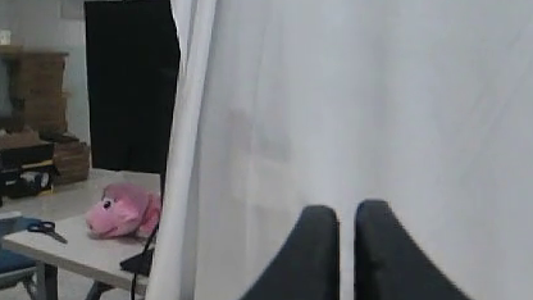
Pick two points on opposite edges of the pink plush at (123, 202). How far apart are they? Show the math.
True size ≈ 11.4 cm
Edges: (123, 183), (123, 235)
Size in the image = 235 - 183 = 52 px
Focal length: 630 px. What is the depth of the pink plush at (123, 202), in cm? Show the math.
Distance = focal length × true size / size in the image = 630 × 11.4 / 52 = 138.1 cm
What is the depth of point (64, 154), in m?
4.64
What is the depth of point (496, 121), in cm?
78.2
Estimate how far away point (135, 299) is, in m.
1.19
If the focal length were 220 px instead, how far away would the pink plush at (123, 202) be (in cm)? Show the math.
Distance = focal length × true size / size in the image = 220 × 11.4 / 52 = 48.2 cm
